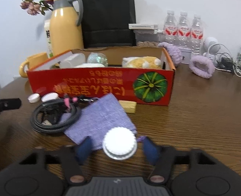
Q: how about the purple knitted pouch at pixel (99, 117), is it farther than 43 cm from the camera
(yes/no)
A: No
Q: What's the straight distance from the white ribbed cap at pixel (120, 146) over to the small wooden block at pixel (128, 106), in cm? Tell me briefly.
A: Somewhere around 9.2 cm.
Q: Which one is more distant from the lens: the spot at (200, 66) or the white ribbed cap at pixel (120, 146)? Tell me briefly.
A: The spot at (200, 66).
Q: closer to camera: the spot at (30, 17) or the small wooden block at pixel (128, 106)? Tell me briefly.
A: The small wooden block at pixel (128, 106), I think.
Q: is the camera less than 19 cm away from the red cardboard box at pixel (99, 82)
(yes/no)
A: No
